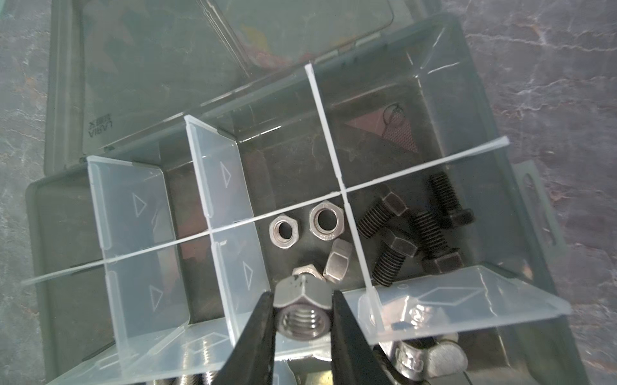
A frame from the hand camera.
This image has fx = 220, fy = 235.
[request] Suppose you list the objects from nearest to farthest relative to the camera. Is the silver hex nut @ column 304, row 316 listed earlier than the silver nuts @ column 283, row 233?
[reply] Yes.
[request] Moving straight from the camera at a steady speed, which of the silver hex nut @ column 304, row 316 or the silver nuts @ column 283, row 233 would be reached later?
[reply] The silver nuts.
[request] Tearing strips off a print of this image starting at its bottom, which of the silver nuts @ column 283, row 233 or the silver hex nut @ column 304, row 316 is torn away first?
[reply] The silver hex nut.
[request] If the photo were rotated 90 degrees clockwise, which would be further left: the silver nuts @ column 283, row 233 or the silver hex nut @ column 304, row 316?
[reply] The silver hex nut.
